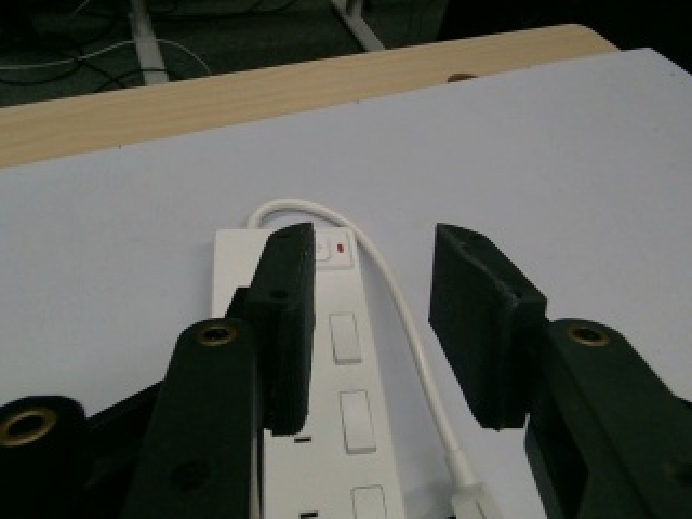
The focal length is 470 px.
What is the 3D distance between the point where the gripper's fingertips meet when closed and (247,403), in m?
0.06

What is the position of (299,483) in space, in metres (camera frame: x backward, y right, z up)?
(-0.203, -0.020, -0.097)

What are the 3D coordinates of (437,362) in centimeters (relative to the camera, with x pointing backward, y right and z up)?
(-27.1, 5.3, -5.9)

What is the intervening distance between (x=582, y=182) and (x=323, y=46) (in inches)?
61.84

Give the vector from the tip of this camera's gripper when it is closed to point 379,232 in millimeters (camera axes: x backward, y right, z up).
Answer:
(-213, 14, 21)

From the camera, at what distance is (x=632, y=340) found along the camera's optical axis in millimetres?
301

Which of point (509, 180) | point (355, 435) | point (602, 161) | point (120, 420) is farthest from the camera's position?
point (602, 161)

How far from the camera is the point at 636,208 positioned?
37.9cm

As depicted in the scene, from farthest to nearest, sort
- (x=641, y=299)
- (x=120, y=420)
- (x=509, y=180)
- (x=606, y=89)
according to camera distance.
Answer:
(x=606, y=89)
(x=509, y=180)
(x=641, y=299)
(x=120, y=420)

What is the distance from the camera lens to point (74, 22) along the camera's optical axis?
1.63 meters

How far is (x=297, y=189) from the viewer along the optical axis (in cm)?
34.0

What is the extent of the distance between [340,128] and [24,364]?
0.27m

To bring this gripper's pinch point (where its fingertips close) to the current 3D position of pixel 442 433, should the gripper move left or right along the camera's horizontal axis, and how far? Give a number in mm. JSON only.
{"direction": "right", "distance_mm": 37}

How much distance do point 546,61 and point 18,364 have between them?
22.18 inches

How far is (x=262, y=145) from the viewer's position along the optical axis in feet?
1.19

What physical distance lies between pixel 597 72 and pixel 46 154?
0.53 meters

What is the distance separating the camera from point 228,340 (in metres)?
0.07

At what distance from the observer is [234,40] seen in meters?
1.69

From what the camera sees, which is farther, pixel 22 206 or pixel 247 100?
pixel 247 100

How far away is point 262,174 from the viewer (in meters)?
0.35

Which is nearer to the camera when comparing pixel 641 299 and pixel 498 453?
pixel 498 453

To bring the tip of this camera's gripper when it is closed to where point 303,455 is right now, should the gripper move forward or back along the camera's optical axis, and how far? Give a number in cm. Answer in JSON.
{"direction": "forward", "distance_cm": 9.9}

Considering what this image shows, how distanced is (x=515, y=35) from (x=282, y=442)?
0.54 m

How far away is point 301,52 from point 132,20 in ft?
1.98

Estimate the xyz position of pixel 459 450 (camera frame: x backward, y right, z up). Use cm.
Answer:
(-22.0, 5.3, -9.0)

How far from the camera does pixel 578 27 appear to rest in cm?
59.0
